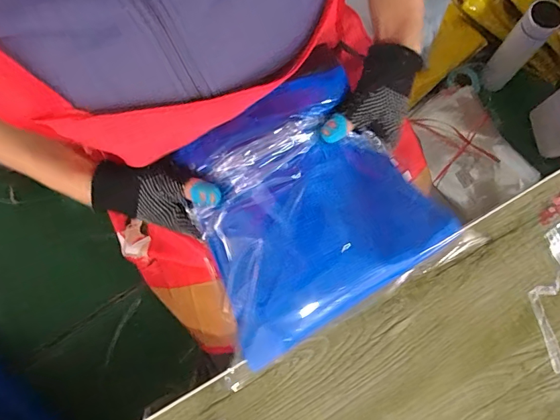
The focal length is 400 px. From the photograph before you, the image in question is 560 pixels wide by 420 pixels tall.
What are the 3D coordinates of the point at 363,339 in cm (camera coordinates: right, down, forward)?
(8.2, 12.8, 38.7)

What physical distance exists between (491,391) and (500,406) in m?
0.01

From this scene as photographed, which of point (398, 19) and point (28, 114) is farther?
point (398, 19)

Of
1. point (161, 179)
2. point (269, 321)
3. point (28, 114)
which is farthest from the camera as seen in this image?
point (161, 179)

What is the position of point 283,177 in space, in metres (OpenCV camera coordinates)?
(0.003, -0.027, 0.336)

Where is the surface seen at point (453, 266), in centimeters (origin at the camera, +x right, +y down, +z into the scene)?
(17.5, 5.6, 39.0)

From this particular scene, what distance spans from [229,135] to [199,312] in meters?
0.20

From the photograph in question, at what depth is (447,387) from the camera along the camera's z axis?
1.228 ft

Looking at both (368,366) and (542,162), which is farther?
(542,162)

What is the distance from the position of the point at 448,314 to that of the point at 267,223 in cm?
20.9

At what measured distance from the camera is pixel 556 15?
2.142 ft

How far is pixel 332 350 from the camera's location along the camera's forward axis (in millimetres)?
387

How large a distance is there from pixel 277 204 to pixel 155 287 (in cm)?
25.0

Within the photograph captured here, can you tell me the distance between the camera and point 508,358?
37.5cm

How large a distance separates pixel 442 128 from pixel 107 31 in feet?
2.53

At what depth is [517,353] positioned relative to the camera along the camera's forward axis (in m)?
0.38

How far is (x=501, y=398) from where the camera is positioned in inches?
14.48

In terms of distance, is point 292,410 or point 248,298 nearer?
point 248,298

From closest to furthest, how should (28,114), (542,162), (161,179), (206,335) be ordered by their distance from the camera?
(28,114)
(161,179)
(206,335)
(542,162)

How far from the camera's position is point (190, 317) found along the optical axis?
1.502ft

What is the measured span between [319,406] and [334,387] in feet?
0.07

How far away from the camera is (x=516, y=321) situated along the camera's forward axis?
38.1cm

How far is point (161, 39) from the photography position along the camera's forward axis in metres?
0.23
